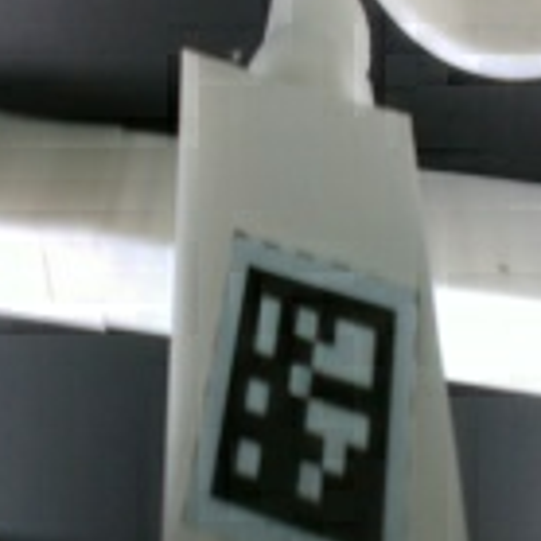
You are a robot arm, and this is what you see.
### Where along the depth axis is point (142, 5), counting from the camera (centimeters)?
17.8

### So how far away from us is point (507, 539) in this picture (centimeters)?
25.2

### Distance of point (17, 44) from the lens (centimeters)?
18.7

### What's the camera depth reading for point (145, 344) (centimeters)?
23.0

### Is point (13, 324) set back farther from the camera than point (157, 286)? Write 1 for yes and 0 for no.
1

### What is the distance between point (523, 422) and point (17, 44), measured point to point (centimeters)?
18.7

